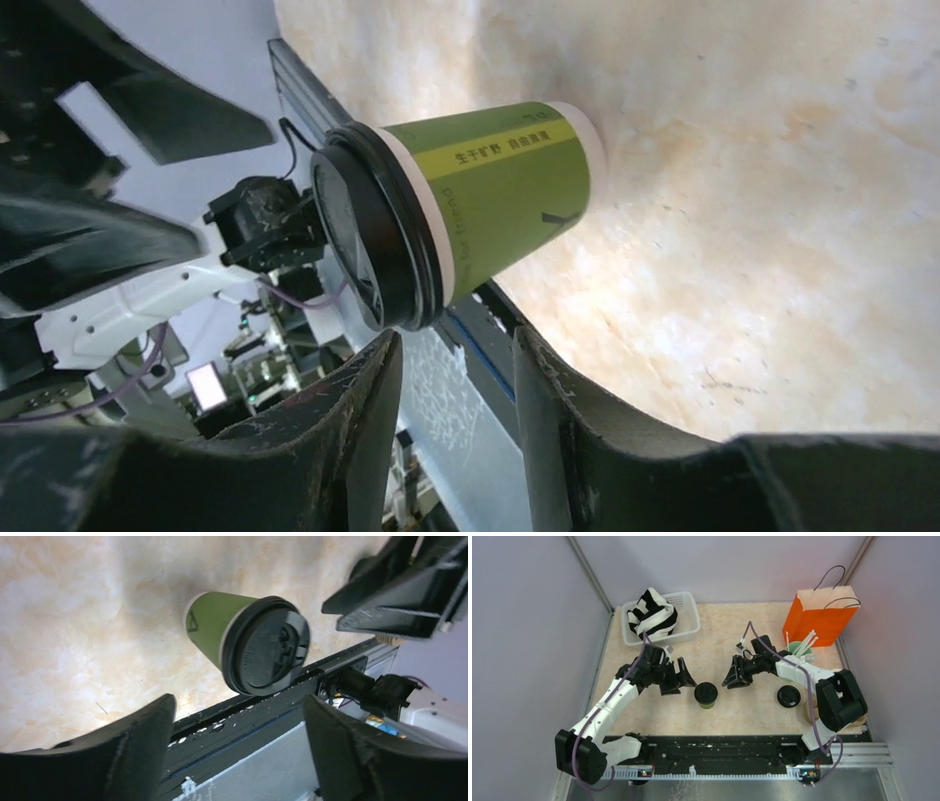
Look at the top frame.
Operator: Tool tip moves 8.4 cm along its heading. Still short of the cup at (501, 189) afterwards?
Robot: No.
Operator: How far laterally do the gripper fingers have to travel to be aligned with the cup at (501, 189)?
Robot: Right: 1.6 cm.
